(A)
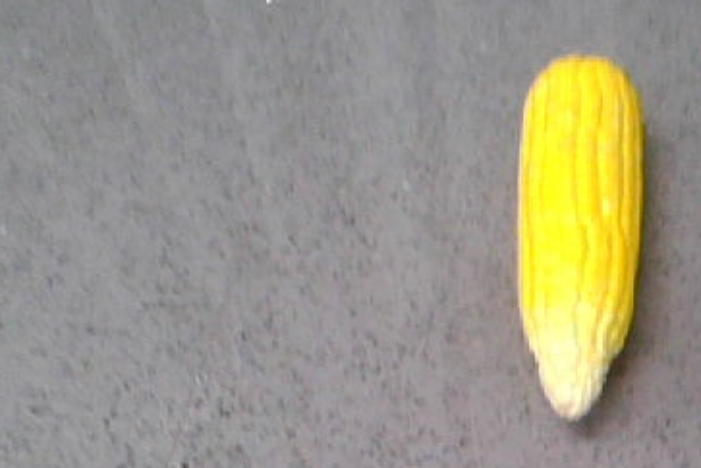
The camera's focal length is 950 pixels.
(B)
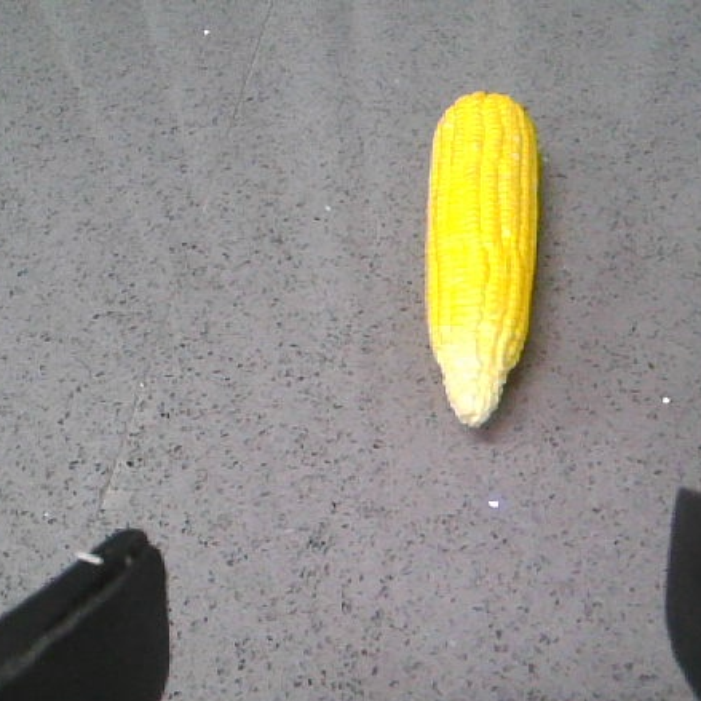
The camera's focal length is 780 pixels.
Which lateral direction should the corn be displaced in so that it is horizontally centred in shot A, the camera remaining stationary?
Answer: Left
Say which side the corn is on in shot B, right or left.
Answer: Right
